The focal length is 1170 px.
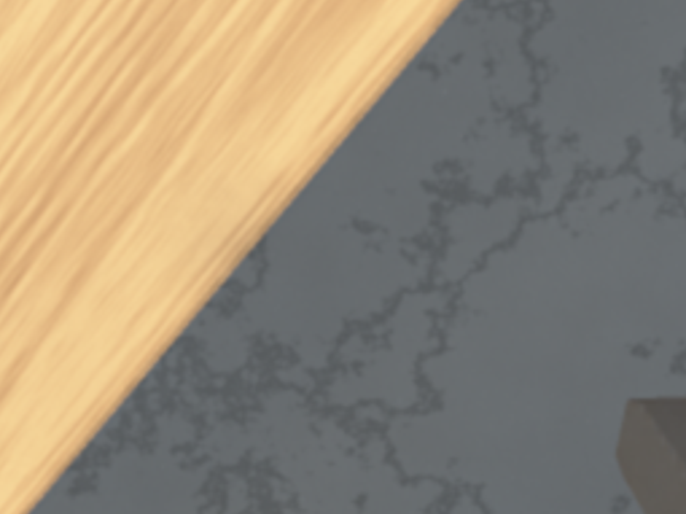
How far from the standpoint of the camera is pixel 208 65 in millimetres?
192

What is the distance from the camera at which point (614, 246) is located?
1296 mm

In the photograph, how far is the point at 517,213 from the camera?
4.158 feet

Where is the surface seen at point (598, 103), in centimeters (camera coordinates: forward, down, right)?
(122.3, -15.3, 25.0)

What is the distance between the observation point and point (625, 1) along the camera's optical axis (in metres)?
1.18

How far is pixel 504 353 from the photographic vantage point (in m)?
1.34

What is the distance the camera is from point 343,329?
51.49 inches

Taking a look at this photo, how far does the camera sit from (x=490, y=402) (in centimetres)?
136.8

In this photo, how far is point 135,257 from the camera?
206 mm

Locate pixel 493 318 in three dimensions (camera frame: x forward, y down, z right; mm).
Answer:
(1320, 67, 160)

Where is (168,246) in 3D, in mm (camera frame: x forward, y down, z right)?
(206, -2, -31)

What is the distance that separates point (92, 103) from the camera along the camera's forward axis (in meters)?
0.19
